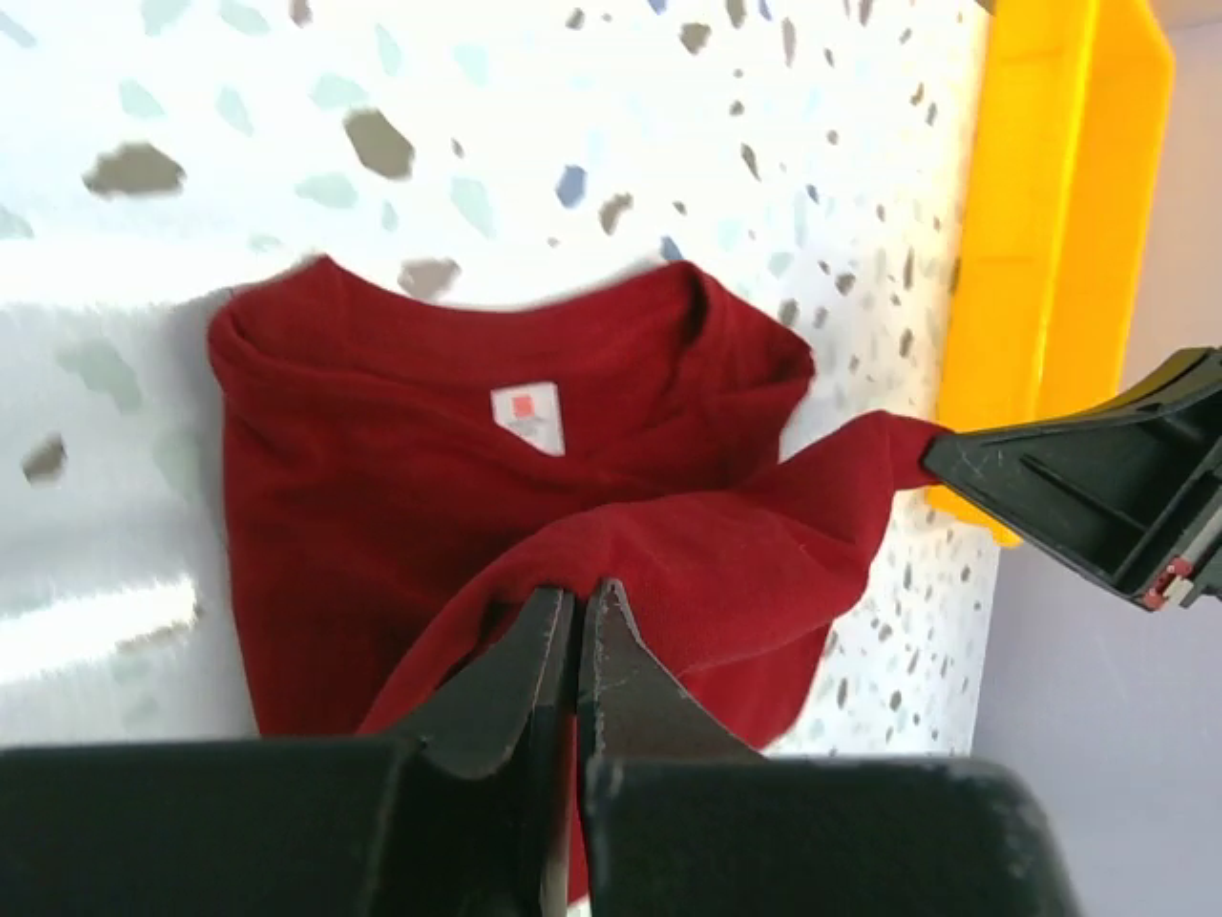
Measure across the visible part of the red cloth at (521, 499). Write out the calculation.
True span ≈ 19.9 cm
Endpoints: (226, 492), (890, 508)
Apparent span = √((890 − 226)² + (508 − 492)²) = 664 px
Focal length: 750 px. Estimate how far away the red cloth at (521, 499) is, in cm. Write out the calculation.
Distance = focal length × true span / apparent span = 750 × 19.9 / 664 = 22.5 cm
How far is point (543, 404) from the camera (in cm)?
25.7
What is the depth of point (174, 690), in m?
0.190
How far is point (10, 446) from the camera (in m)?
0.158
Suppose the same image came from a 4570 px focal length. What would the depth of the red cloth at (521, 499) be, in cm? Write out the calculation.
Distance = focal length × true span / apparent span = 4570 × 19.9 / 664 = 137.0 cm
